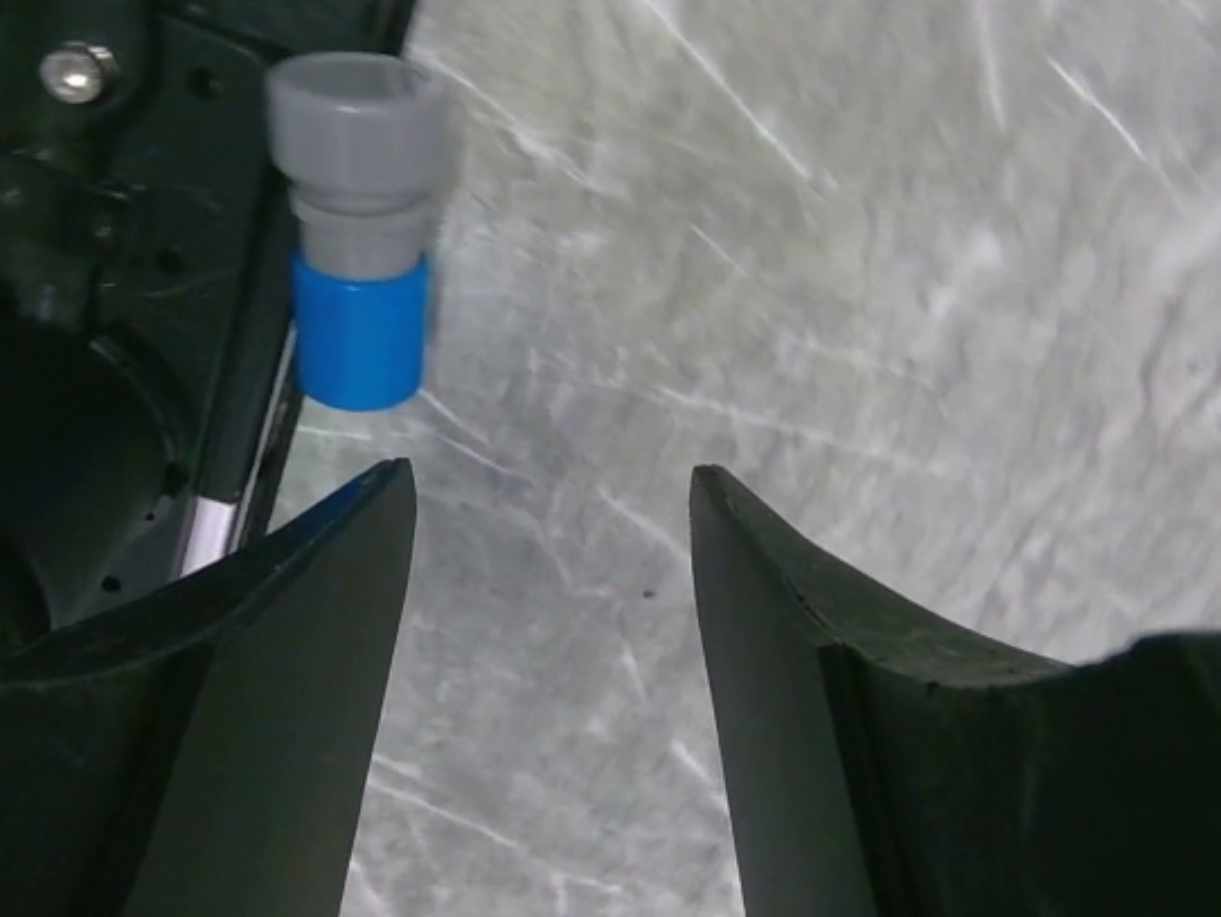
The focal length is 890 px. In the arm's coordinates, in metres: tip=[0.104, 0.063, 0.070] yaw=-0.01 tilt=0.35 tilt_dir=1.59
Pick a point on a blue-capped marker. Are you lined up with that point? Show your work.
Blue-capped marker: at (359, 118)
Where the gripper would land: (560, 314)
Gap right in the picture ≈ -0.033 m
Gap up in the picture ≈ 0.054 m
Picture right, in the arm's axes = (cos(yaw), sin(yaw)) = (cos(-0.01), sin(-0.01)) = (1.000, -0.010)
Picture up, in the arm's axes = (-sin(yaw), cos(yaw)) = (0.010, 1.000)
Move = gap right × picture right + gap up × picture up = -0.033 × (1.000, -0.010) + 0.054 × (0.010, 1.000) = (-0.032, 0.054) m
Goal = tip + move = (0.104, 0.063) + (-0.032, 0.054) = (0.072, 0.117) m
Distance to move = √((-0.032)² + 0.054²) = 0.063 m
Lined up (within 0.02 m)? 0.063 ≥ 0.02, so no
